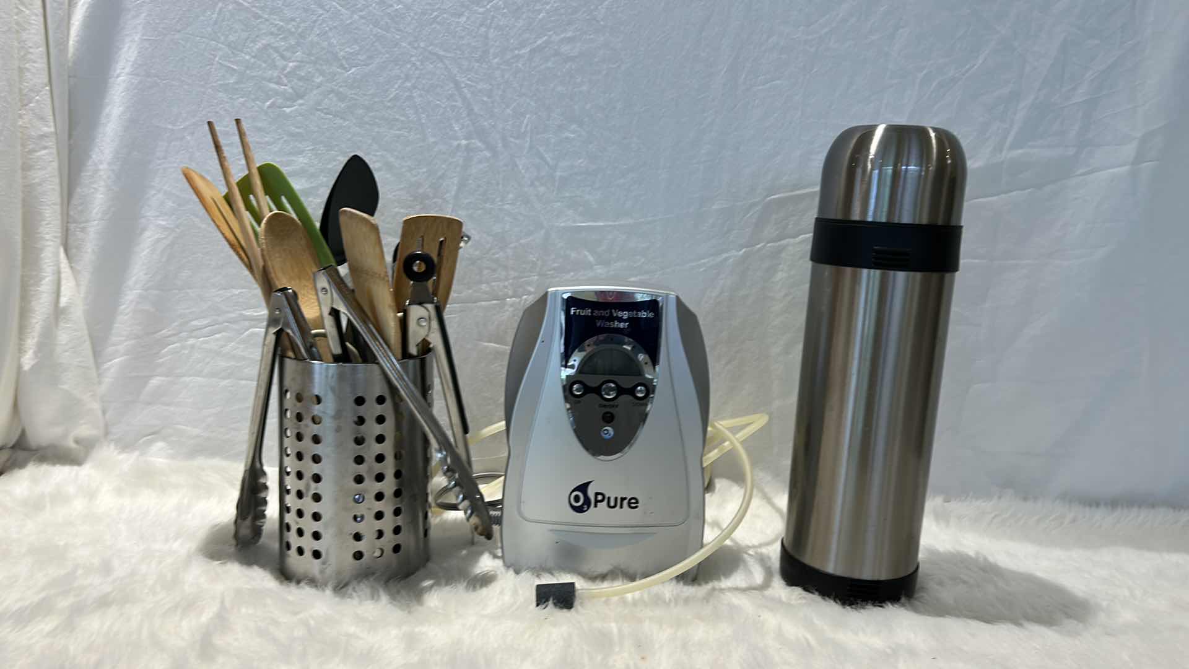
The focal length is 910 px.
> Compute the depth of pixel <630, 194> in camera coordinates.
82 centimetres
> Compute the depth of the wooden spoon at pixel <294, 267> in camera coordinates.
61 centimetres
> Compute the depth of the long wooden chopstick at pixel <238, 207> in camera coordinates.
60 centimetres
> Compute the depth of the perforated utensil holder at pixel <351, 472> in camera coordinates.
62 centimetres
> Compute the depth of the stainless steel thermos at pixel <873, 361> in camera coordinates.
61 centimetres
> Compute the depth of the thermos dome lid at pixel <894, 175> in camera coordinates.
58 centimetres
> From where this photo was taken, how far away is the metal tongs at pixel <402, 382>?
61 centimetres
